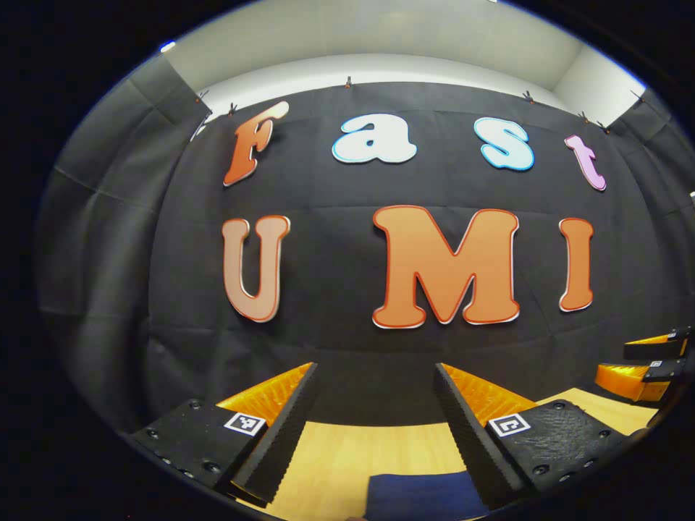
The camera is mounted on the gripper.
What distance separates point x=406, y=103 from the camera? 58.6 centimetres
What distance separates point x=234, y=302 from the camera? 62.4 centimetres
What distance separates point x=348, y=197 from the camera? 58.1 centimetres
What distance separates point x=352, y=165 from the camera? 58.8 centimetres
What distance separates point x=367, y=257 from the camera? 55.6 centimetres
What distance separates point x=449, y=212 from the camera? 51.8 centimetres
